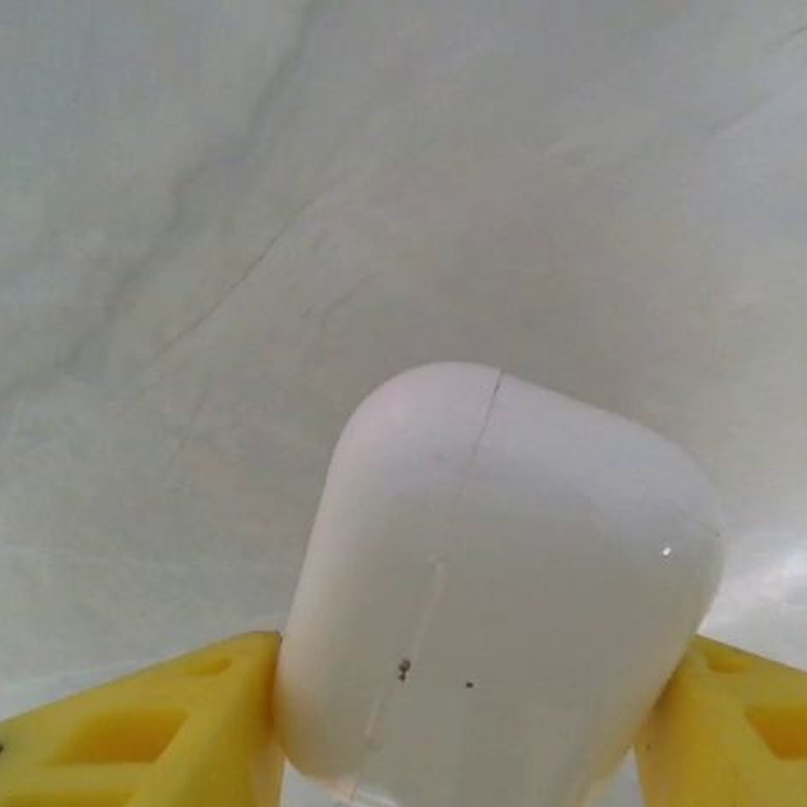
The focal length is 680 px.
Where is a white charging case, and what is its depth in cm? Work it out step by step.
Location: (510, 580)
Edges: (311, 542), (666, 679)
Size in pixels = √((666 − 311)² + (679 − 542)²) = 381 px
Physical size ≈ 4.1 cm
Distance from the camera = focal length × physical size ÷ size in pixels = 680 × 4.1 ÷ 381 = 7.3 cm
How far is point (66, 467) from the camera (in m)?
0.124
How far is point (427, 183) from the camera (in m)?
0.111
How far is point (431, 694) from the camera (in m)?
0.073
